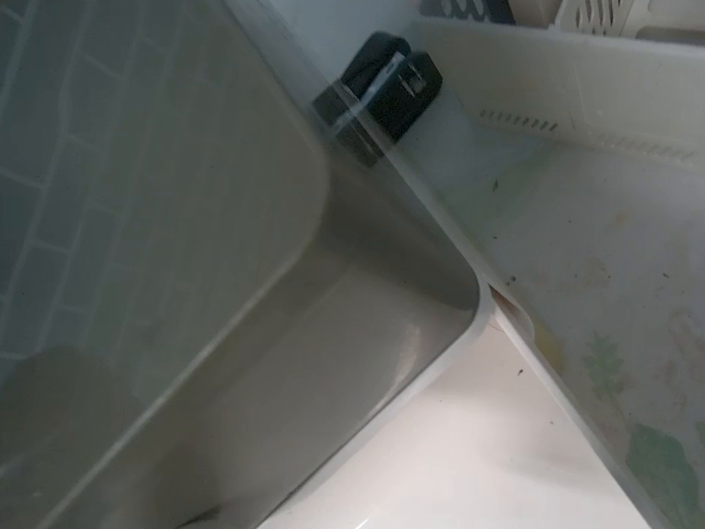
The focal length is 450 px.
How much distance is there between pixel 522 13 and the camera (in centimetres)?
21.4

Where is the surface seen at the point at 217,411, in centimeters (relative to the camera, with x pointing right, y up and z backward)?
(-2.4, -2.6, -9.0)

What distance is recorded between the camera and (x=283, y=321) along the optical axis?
3.17 inches

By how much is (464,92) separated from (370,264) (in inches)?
9.44

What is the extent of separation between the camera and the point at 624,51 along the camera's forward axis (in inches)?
7.15

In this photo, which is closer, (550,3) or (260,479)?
(260,479)

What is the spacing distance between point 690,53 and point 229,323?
19.8 cm

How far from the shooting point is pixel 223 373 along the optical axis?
84 millimetres

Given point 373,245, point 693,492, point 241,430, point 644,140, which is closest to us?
point 373,245

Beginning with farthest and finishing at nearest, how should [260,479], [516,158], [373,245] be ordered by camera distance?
[516,158], [260,479], [373,245]

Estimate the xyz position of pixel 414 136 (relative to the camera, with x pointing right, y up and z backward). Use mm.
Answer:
(48, 86, -339)

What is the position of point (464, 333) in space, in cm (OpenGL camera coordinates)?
(3.2, -1.8, -12.3)

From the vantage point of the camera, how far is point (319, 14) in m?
0.440

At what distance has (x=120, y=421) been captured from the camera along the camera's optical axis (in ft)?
0.275

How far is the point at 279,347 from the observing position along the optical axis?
0.277ft

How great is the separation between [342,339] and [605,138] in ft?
0.764

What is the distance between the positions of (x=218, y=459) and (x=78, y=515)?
0.078 feet

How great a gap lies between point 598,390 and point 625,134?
13.6 cm

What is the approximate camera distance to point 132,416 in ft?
0.273

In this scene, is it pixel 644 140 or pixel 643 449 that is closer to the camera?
pixel 643 449

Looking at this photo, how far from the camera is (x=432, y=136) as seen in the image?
330 mm

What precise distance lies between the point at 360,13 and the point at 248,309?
392mm
